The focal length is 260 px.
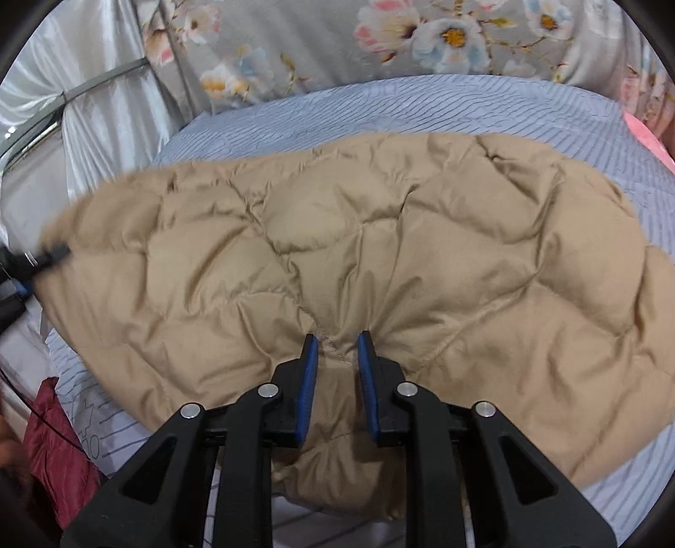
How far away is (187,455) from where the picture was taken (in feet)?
0.146

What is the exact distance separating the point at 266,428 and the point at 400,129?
0.446 metres

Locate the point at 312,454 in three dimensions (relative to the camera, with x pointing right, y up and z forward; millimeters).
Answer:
(-12, -86, 102)

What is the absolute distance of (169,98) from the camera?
0.594m

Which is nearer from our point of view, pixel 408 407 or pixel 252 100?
pixel 408 407

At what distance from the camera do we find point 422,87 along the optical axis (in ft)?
1.586

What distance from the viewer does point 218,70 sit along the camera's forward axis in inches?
22.34

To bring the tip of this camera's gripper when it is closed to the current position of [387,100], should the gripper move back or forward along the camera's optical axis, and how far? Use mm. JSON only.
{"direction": "forward", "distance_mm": 352}

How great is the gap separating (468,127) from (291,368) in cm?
43.3

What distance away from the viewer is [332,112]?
0.523m

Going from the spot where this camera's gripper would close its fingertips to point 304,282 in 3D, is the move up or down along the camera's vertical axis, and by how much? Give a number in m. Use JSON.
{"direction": "up", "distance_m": 0.031}

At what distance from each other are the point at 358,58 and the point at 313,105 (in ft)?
0.629

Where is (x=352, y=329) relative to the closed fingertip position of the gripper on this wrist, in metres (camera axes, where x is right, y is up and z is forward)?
(0.008, 0.006, 0.011)

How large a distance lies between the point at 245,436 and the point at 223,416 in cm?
1.8

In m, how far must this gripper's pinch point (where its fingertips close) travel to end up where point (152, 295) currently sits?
0.154

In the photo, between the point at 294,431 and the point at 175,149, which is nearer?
the point at 294,431

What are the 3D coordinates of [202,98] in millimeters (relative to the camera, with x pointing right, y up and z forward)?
(-464, 607, 653)

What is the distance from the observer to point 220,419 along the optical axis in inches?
2.57

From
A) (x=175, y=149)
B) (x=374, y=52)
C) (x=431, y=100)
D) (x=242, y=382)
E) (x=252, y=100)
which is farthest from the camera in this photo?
(x=252, y=100)

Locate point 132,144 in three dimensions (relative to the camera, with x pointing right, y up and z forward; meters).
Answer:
(-0.617, 0.392, 0.525)

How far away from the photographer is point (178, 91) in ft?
1.883

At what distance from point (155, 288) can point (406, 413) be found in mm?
197

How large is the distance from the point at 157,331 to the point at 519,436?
8.32 inches

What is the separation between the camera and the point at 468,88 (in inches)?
17.95

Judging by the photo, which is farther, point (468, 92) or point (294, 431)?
point (468, 92)

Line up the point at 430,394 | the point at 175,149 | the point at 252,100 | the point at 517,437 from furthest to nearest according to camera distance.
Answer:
the point at 252,100
the point at 175,149
the point at 430,394
the point at 517,437

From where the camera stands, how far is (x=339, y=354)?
0.439ft
